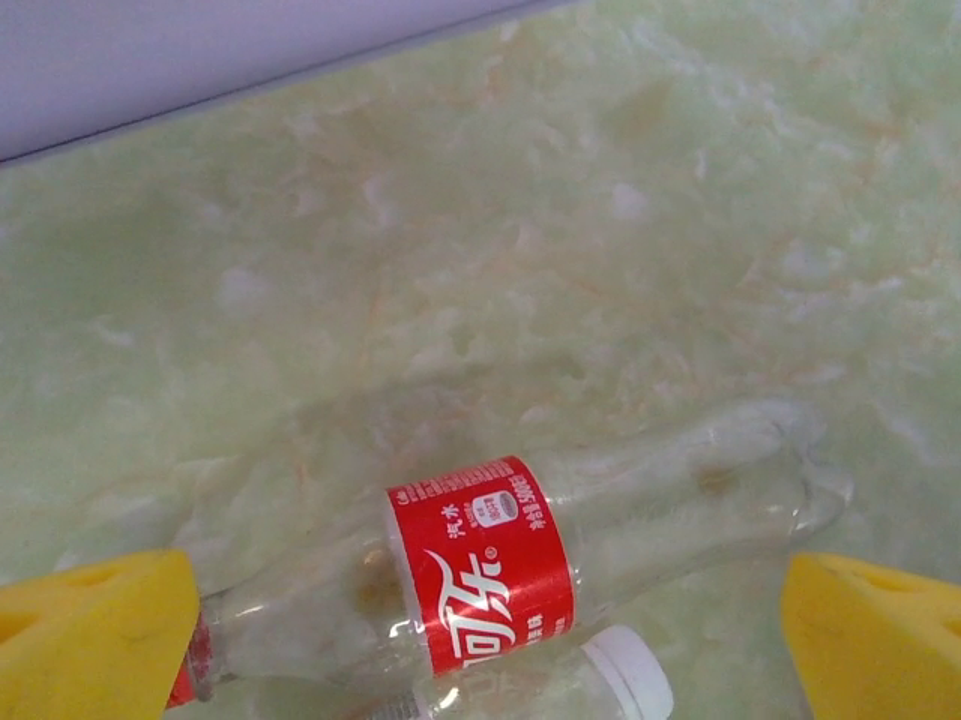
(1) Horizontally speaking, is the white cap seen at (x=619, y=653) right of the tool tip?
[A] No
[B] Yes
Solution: B
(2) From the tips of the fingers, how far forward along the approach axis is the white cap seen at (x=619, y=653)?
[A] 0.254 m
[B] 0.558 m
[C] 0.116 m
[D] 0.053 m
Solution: D
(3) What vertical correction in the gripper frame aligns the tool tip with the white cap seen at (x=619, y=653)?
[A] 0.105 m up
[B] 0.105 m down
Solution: B
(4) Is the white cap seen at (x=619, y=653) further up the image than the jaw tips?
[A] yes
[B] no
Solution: B
